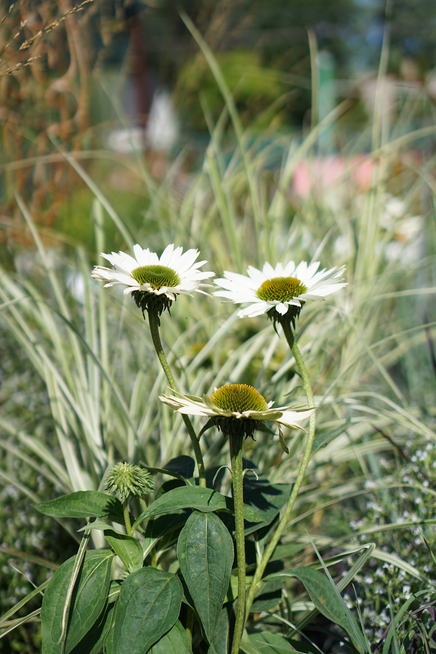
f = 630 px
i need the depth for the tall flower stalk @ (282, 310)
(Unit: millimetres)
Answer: 402
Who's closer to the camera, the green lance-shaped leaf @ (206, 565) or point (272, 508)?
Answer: green lance-shaped leaf @ (206, 565)
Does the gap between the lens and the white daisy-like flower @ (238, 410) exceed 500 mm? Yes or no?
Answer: no
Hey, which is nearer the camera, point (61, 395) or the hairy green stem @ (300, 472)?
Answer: hairy green stem @ (300, 472)
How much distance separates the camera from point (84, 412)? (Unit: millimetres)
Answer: 600
